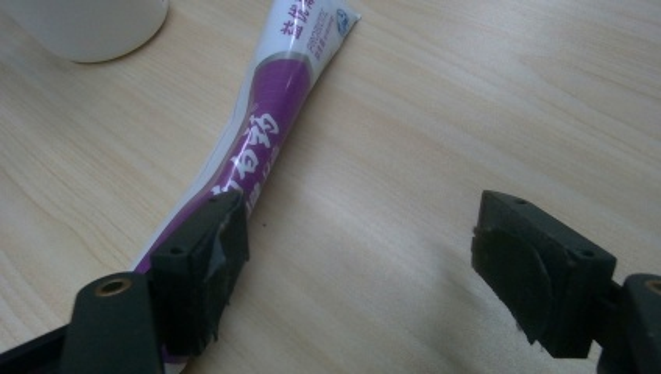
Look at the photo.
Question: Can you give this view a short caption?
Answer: Gripper above a purple and white tube

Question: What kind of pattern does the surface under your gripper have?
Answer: Light wood grain

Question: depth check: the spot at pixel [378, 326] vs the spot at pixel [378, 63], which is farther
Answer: The spot at pixel [378, 63]

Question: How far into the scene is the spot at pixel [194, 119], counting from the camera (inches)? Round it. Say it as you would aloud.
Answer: Six inches

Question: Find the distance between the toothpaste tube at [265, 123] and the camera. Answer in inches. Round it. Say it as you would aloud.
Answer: Five inches

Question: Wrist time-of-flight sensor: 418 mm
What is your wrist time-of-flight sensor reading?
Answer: 418 mm

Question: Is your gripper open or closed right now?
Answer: It's open.

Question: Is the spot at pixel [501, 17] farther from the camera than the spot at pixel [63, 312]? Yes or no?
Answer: Yes

